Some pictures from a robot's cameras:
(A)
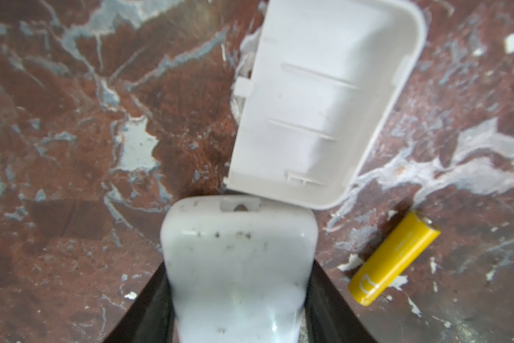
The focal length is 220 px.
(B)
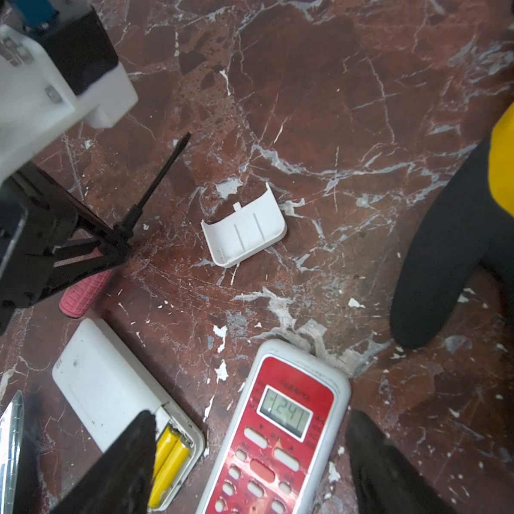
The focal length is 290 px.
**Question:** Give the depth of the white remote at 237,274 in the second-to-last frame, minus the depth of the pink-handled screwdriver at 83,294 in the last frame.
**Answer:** -14.9 cm

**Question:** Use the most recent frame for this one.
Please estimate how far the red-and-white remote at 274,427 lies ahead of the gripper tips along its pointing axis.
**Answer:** 4.1 cm

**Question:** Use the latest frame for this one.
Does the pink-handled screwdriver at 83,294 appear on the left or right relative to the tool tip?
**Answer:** left

